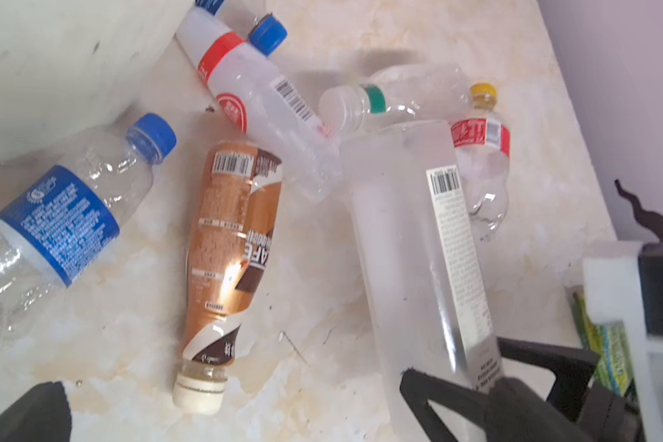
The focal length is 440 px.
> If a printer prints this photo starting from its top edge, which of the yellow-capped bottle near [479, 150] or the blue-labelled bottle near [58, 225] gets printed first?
the yellow-capped bottle
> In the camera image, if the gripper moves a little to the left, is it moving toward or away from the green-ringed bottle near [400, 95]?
away from
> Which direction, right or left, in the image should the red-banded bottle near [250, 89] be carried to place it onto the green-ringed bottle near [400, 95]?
right
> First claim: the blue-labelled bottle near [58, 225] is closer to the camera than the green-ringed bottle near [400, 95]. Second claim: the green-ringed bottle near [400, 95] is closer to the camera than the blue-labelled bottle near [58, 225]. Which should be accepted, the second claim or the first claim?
the first claim
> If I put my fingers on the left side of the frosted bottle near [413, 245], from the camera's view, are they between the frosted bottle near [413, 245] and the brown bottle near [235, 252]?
yes
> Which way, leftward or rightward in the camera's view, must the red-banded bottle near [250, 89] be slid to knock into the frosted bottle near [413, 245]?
rightward
